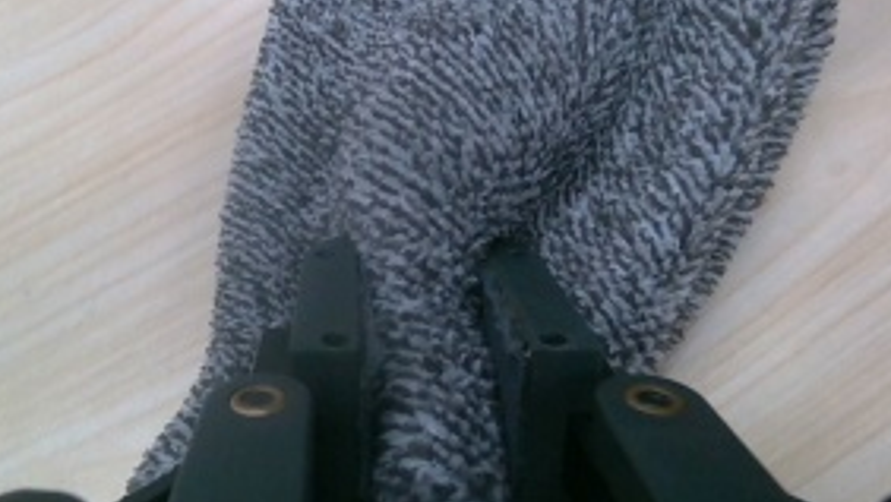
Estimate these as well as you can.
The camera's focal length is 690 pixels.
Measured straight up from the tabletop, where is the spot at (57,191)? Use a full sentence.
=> Measured up from the tabletop, the spot at (57,191) is at 0.0cm.
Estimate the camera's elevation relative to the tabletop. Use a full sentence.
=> The lens's height over the tabletop is 13.8cm.
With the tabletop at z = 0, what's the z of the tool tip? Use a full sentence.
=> The tool tip's height over the tabletop is 3.0cm.
